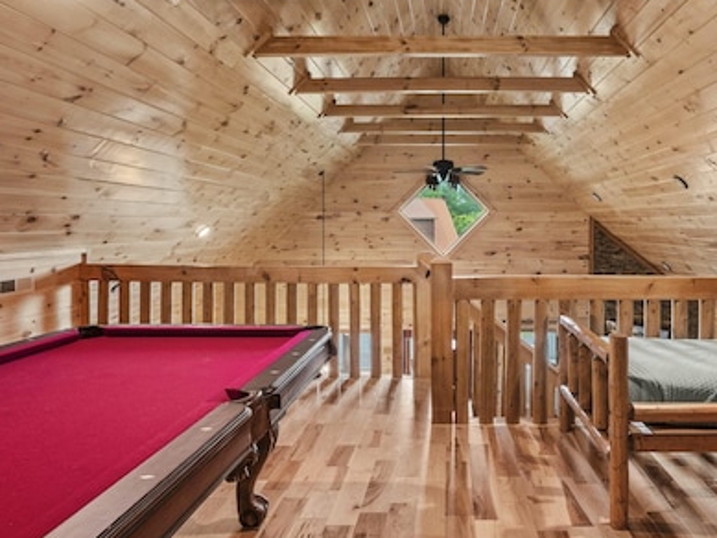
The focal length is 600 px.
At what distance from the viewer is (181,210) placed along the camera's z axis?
533 centimetres

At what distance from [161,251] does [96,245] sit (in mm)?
1043

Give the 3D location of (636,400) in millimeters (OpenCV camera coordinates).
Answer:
(1194, 562, 2513)

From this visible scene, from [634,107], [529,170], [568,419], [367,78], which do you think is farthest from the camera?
[529,170]

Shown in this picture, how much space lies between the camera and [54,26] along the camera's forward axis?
2.51 m

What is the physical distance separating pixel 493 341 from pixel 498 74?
292cm

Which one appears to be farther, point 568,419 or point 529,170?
point 529,170

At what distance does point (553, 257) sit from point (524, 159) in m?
1.42

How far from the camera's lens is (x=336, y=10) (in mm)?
3831

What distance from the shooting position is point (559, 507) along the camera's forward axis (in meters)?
2.52

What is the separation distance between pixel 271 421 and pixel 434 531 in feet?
3.11

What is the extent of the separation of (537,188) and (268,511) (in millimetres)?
6481

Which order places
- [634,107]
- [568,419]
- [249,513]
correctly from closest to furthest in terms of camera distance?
[249,513] → [568,419] → [634,107]

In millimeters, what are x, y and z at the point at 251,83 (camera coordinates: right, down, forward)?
(-709, -1260, 4119)

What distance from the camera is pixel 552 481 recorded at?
2756 mm

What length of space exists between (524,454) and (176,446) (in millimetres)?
2183

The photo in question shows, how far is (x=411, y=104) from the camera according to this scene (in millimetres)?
6173

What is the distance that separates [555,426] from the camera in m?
3.46

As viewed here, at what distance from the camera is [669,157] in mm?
4359

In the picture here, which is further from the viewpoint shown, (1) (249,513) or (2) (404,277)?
(2) (404,277)

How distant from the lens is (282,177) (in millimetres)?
6570

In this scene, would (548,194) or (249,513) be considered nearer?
(249,513)

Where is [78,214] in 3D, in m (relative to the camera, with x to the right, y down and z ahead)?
(-1.80, -0.37, 4.16)
